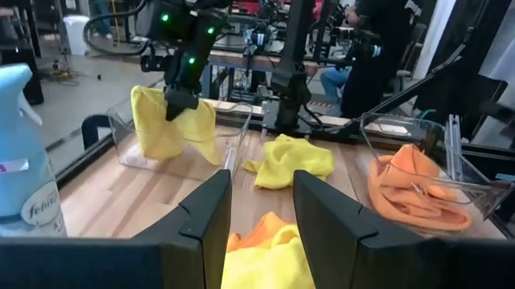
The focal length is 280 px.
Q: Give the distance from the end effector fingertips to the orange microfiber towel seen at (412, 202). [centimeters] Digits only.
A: 44.6
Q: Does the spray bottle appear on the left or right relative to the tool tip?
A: left
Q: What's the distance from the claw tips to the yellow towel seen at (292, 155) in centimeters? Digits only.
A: 43.9
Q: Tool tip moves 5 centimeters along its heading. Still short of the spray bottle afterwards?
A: Yep.
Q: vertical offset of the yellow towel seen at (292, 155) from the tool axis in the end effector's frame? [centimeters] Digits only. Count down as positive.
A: 16.3
